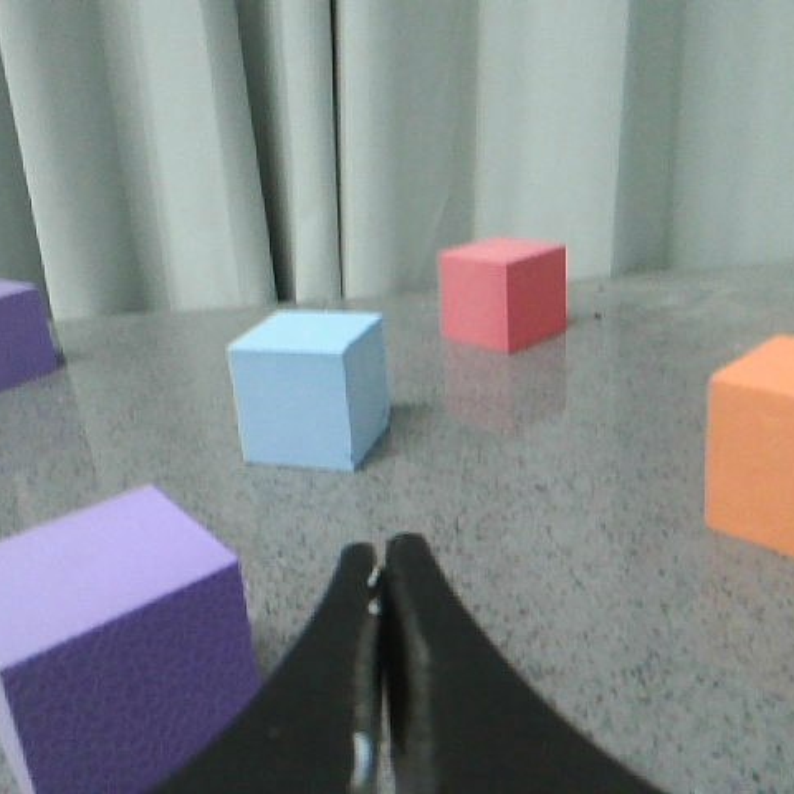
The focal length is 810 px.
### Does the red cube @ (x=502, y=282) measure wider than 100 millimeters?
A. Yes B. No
B

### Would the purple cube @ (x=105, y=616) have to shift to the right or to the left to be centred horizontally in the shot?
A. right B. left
A

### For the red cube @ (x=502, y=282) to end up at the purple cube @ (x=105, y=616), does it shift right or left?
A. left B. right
A

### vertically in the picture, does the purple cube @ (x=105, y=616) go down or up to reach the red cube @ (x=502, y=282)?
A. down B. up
B

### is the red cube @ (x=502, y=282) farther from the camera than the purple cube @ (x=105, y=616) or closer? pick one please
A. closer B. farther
B

